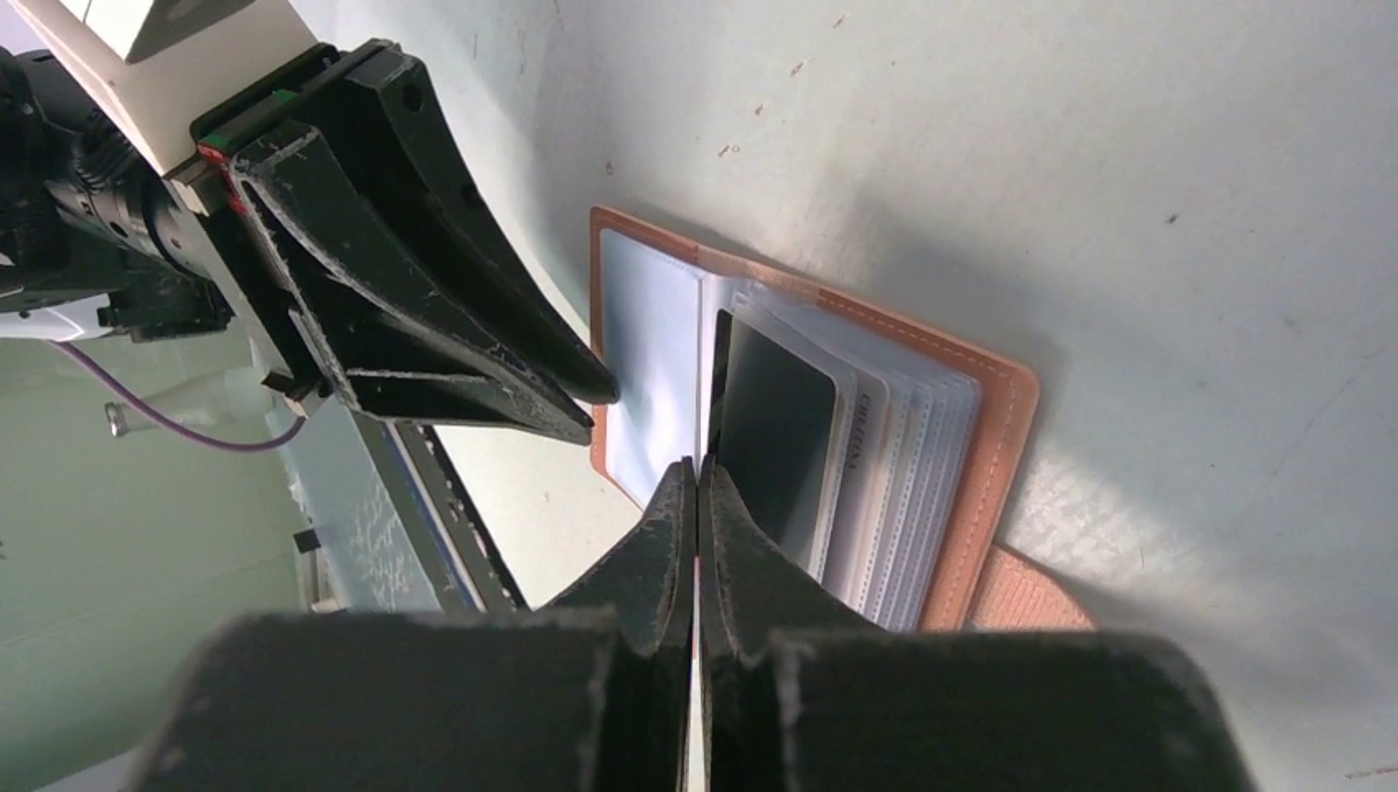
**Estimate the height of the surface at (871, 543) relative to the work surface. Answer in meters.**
0.020 m.

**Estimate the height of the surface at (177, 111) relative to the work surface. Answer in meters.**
0.113 m.

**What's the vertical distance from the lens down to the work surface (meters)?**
0.136 m.

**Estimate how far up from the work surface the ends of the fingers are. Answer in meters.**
0.049 m.

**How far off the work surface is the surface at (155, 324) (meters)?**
0.115 m.

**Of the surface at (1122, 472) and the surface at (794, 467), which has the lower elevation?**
The surface at (1122, 472).

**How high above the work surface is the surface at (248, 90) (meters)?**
0.096 m.

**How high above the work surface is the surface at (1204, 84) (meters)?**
0.000 m.

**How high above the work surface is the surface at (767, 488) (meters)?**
0.022 m.

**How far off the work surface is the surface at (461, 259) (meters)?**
0.048 m.

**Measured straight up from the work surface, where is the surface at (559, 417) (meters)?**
0.032 m.

